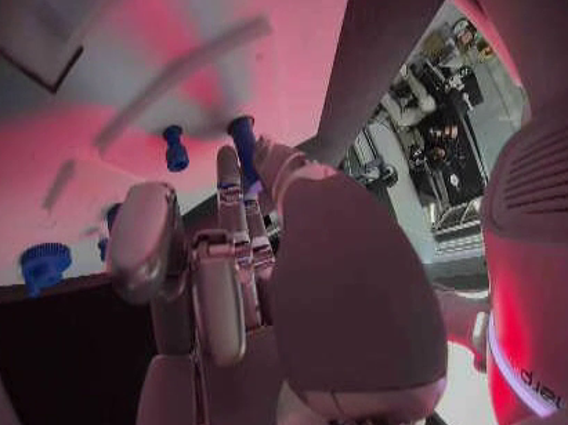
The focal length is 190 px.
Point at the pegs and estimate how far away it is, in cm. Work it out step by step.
Position in the image: (176, 145)
Endpoints: (173, 125), (179, 172)
Size in pixels = sqrt((179 - 173)^2 + (172 - 125)^2) = 47 px
Real size: about 2.3 cm
Distance from the camera = focal length * real size / size in pixels = 190 * 2.3 / 47 = 9.3 cm
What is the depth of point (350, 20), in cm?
9.2
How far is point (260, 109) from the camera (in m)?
0.13
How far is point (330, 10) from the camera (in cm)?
8.1
